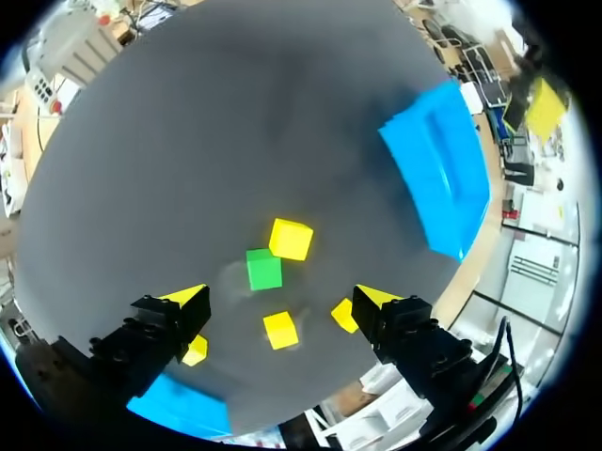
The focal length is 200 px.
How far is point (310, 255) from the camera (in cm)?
20.7
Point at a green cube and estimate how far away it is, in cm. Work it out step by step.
Pixel: (264, 269)
Edges: (263, 249), (266, 290)
Apparent size = √((266 - 263)² + (290 - 249)²) = 41 px
Actual size ≈ 3.8 cm
Depth = focal length · actual size / apparent size = 200 · 3.8 / 41 = 18.5 cm
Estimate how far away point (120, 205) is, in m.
0.15
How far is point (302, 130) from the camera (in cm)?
18.6
